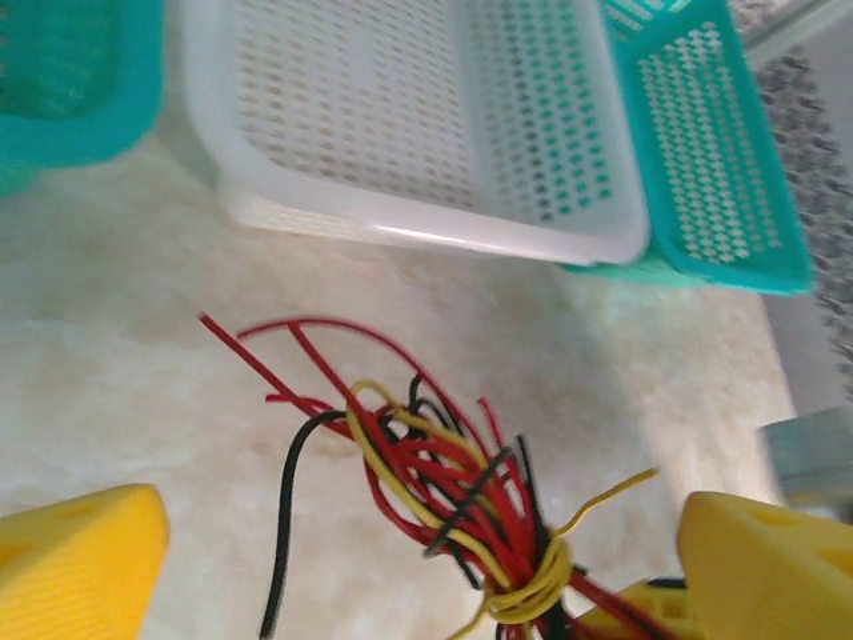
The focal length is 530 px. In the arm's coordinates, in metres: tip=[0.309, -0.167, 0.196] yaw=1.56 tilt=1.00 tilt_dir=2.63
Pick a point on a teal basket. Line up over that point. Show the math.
Teal basket: at (81, 60)
Going straight down, the gripper lands at: (175, 519)
Gap right in the image: about -0.076 m
Gap up in the image: about 0.156 m
Image right, in the arm's axes = (cos(yaw), sin(yaw)) = (cos(1.56), sin(1.56)) = (0.011, 1.000)
Image up, in the arm's axes = (-sin(yaw), cos(yaw)) = (-1.000, 0.011)
Move = gap right * image right + gap up * image up = -0.076 * (0.011, 1.000) + 0.156 * (-1.000, 0.011) = (-0.157, -0.074) m
New position = tip + move = (0.309, -0.167) + (-0.157, -0.074) = (0.152, -0.241) m
Length of the move = sqrt((-0.157)^2 + (-0.074)^2) = 0.174 m
Already lined up (within 0.02 m)? 0.174 >= 0.02, so no
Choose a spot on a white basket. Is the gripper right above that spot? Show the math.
White basket: at (463, 123)
Going straight down, the gripper lands at: (175, 519)
Gap right in the image: about 0.152 m
Gap up in the image: about 0.285 m
Image right, in the arm's axes = (cos(yaw), sin(yaw)) = (cos(1.56), sin(1.56)) = (0.011, 1.000)
Image up, in the arm's axes = (-sin(yaw), cos(yaw)) = (-1.000, 0.011)
Move = gap right * image right + gap up * image up = 0.152 * (0.011, 1.000) + 0.285 * (-1.000, 0.011) = (-0.283, 0.155) m
New position = tip + move = (0.309, -0.167) + (-0.283, 0.155) = (0.026, -0.012) m
Length of the move = sqrt((-0.283)^2 + 0.155^2) = 0.323 m
Lined up (within 0.02 m)? 0.323 >= 0.02, so no
